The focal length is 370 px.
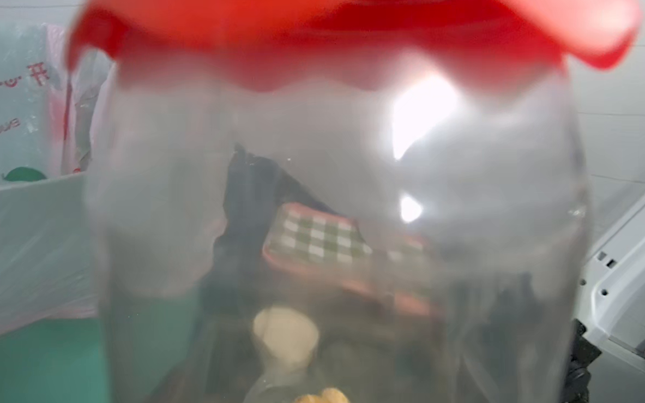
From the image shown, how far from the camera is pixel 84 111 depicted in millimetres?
303

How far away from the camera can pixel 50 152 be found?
1.016ft

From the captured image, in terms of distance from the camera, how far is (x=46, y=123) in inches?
11.98

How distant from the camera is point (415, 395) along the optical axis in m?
0.244

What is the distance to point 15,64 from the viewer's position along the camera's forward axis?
282 mm

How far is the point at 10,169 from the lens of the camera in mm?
290

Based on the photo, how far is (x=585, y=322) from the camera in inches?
14.24

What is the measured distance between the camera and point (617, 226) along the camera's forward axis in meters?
0.364
